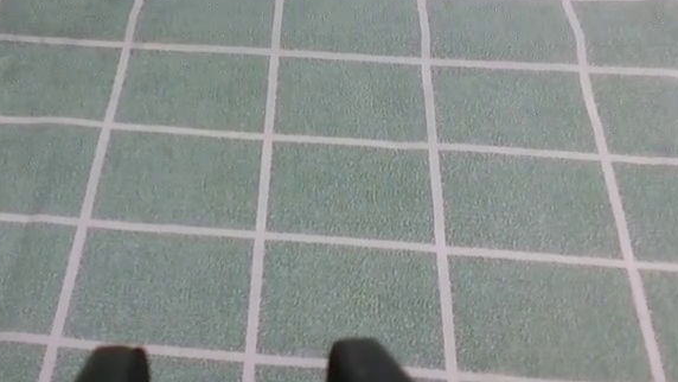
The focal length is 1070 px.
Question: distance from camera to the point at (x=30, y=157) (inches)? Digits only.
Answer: 12.0

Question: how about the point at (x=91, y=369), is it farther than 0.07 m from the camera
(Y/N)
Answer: Y

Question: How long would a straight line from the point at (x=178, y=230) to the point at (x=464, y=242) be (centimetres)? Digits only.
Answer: 7.7

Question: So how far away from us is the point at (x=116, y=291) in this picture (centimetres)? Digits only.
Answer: 27.4

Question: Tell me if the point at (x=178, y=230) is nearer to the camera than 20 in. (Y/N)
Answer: Y

